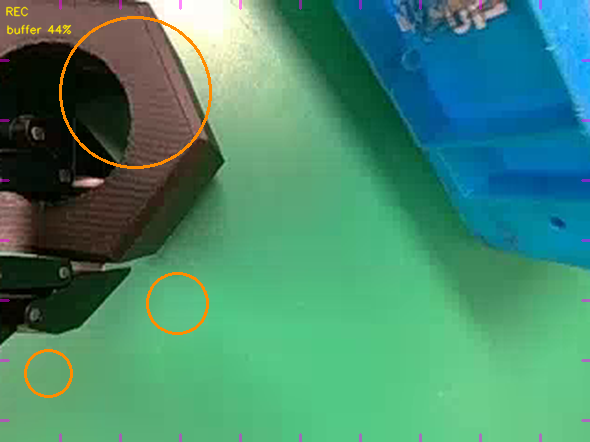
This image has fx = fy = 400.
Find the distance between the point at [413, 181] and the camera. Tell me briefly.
The camera is 9.1in from the point at [413, 181].
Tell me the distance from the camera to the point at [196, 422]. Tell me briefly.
About 8.3in from the camera.
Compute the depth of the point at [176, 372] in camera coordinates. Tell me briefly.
Close to 8.1in.
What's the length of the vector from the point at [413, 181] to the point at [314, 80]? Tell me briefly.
About 3.2in, straight-line.
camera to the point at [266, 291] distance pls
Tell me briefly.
8.4in from the camera.
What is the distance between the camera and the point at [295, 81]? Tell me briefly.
Looks like 8.1in.
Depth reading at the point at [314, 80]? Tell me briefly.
The camera is 8.2in from the point at [314, 80].
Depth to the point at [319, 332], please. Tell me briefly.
That's 8.8in.
